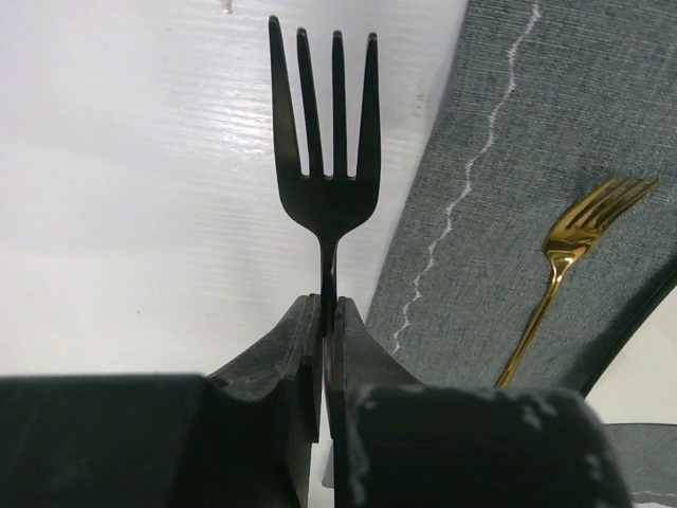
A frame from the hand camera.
Prompt: Give the 3D distance separating the gold fork at <571, 249> and the dark grey placemat at <529, 159>. Answer in a sentence.
Response: distance from the gold fork at <571, 249> to the dark grey placemat at <529, 159> is roughly 5.5 cm

Prompt: Give the 3D distance separating the white dinner table at <138, 159> and the black fork at <330, 199>. Answer in a sentence.
Response: distance from the white dinner table at <138, 159> to the black fork at <330, 199> is roughly 9.9 cm

Prompt: Give the 3D distance separating pixel <635, 174> and pixel <148, 90>. Answer in a sentence.
Response: distance from pixel <635, 174> to pixel <148, 90> is roughly 19.4 cm

Prompt: Give the 3D distance separating pixel <259, 39> and pixel <294, 213>. Answer in a sentence.
Response: distance from pixel <259, 39> to pixel <294, 213> is roughly 6.5 cm

Prompt: Give the 3D distance separating pixel <660, 76> and pixel <398, 58>. Answer in a sentence.
Response: distance from pixel <660, 76> to pixel <398, 58> is roughly 9.3 cm

Prompt: Give me the range from the camera to the gold fork at <571, 249>. Answer in a sentence.
Response: From the lens, the gold fork at <571, 249> is about 19.3 cm away.

